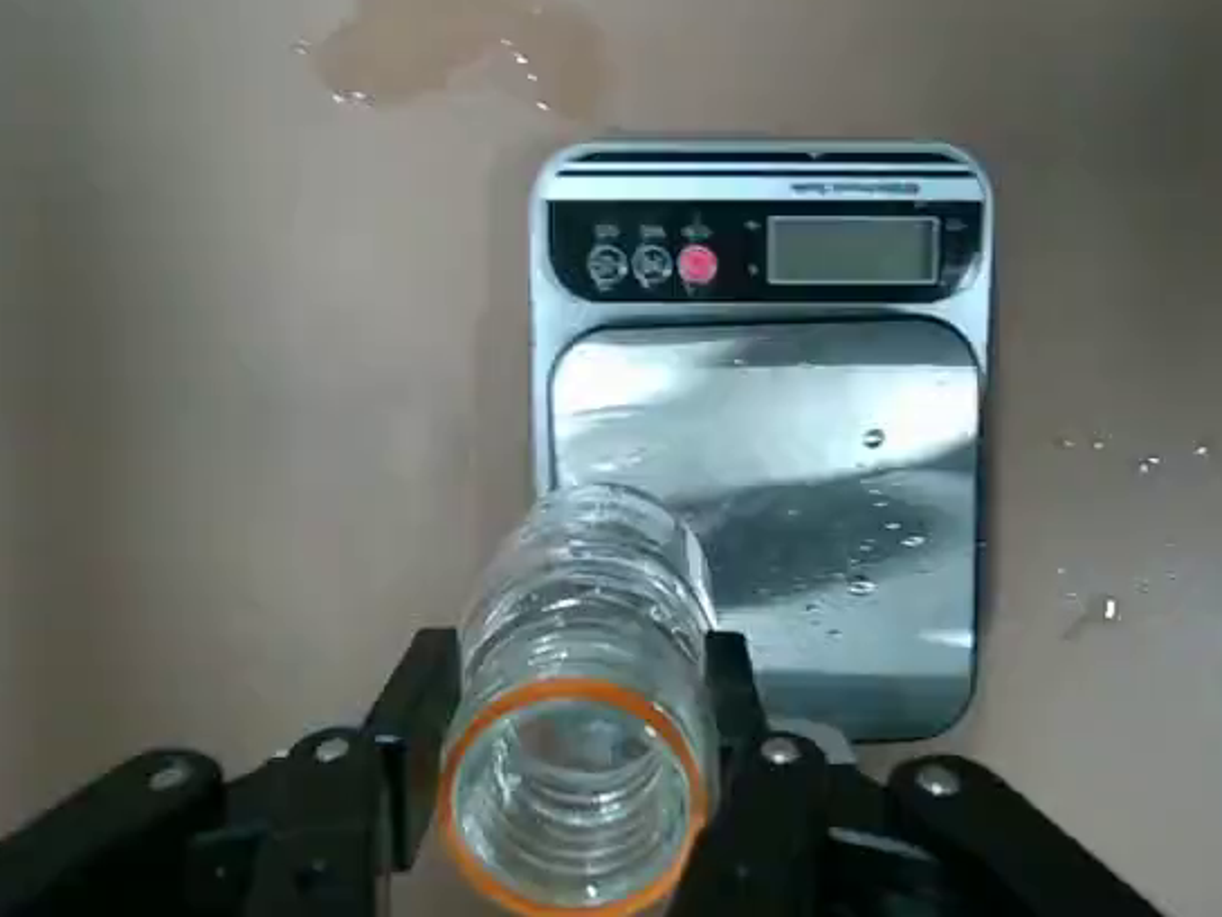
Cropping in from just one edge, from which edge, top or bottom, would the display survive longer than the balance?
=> bottom
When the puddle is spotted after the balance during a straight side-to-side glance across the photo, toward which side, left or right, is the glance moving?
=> left
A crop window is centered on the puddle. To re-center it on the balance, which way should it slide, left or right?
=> right
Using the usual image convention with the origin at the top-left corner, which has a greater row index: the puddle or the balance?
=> the balance
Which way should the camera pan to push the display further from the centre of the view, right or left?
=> left
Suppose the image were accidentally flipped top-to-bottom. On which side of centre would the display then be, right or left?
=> right
